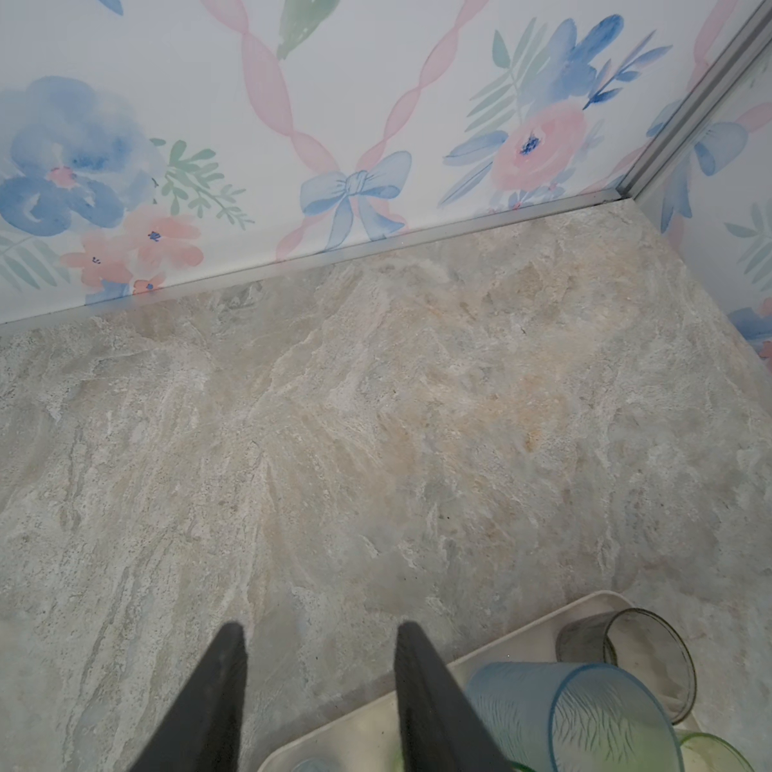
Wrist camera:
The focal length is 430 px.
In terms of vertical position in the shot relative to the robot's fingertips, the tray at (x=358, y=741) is further down.
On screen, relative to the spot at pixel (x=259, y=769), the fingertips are higher.
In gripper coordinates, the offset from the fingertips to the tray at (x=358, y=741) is 2.6 centimetres right, 31.0 centimetres down and 13.3 centimetres forward.
